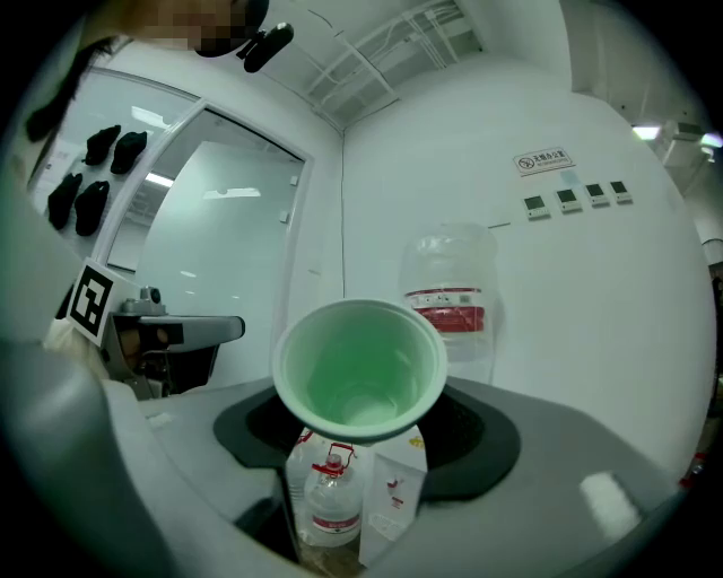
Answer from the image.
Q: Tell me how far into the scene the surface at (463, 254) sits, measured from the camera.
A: approximately 37.9 cm
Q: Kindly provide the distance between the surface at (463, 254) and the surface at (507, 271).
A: approximately 27.2 cm
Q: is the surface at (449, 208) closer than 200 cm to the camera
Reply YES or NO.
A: YES
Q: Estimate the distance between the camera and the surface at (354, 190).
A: approximately 111.8 cm
